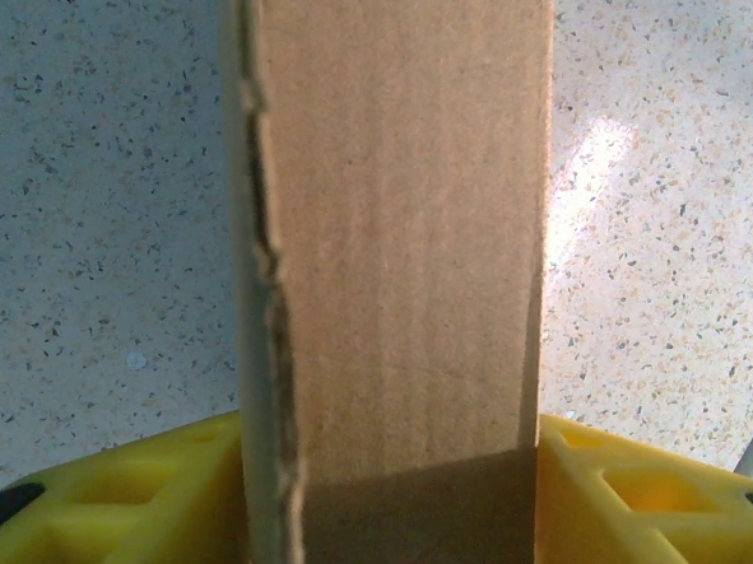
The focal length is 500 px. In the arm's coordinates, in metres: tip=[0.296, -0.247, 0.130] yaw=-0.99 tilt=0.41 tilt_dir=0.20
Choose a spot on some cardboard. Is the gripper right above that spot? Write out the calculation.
Cardboard: pixel (386, 77)
Spot straight below the gripper: (391, 439)
Error right in the picture ≈ -0.006 m
Error up in the picture ≈ 0.059 m
Picture right, in the arm's axes = (cos(yaw), sin(yaw)) = (cos(-0.99), sin(-0.99)) = (0.549, -0.836)
Picture up, in the arm's axes = (-sin(yaw), cos(yaw)) = (0.836, 0.549)
Move = error right × picture right + error up × picture up = -0.006 × (0.549, -0.836) + 0.059 × (0.836, 0.549) = (0.046, 0.037) m
Target = tip + move = (0.296, -0.247) + (0.046, 0.037) = (0.342, -0.210) m
Length of the move = √(0.046² + 0.037²) = 0.059 m
Lined up (within 0.02 m)? 0.059 ≥ 0.02, so no
